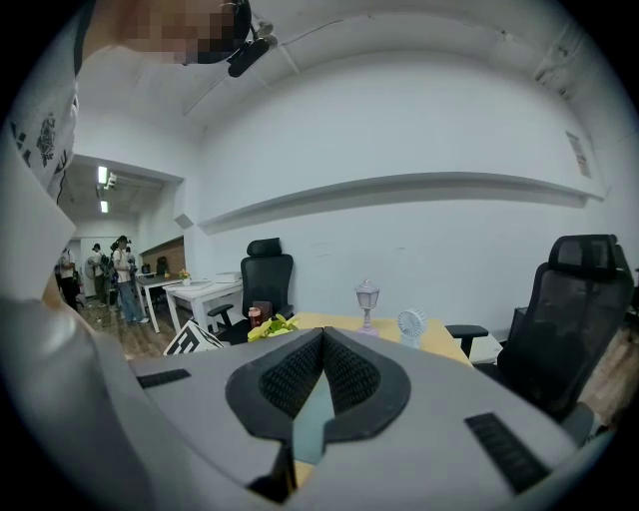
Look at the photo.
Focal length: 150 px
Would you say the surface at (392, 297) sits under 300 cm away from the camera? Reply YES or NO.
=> YES.
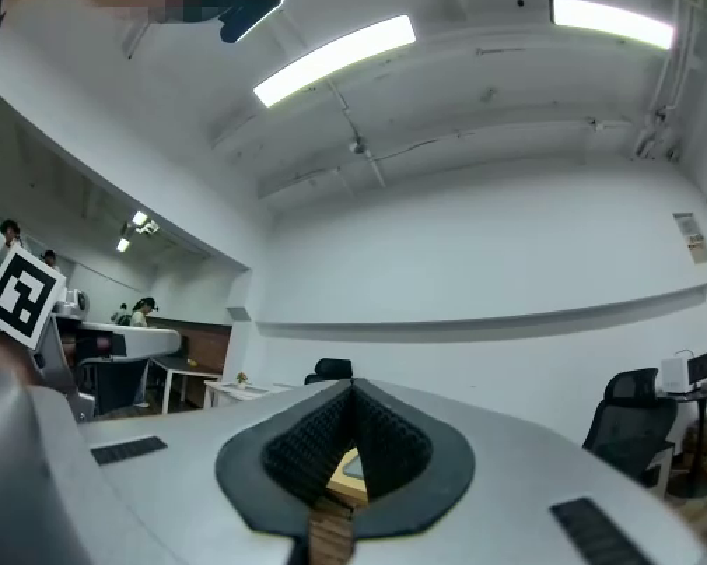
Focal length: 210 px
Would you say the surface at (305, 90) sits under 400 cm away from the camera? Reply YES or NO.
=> YES.
